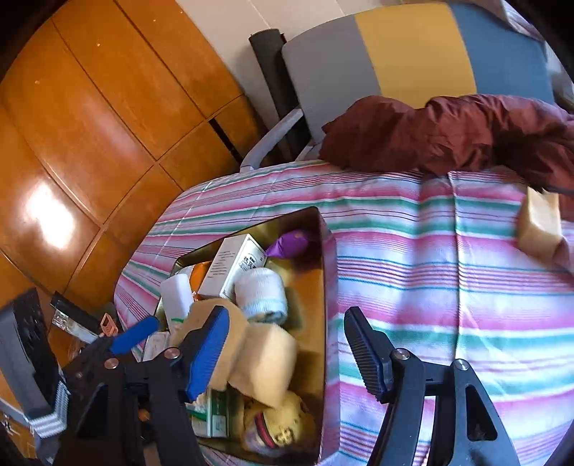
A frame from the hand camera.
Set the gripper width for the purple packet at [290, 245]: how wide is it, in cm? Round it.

About 3 cm.

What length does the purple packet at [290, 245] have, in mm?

close to 58 mm

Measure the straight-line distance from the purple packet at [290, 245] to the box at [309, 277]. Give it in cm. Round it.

Roughly 5 cm.

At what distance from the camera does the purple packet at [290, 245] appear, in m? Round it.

I'd estimate 0.27 m.

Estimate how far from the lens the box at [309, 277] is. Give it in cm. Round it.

The camera is 27 cm from the box at [309, 277].

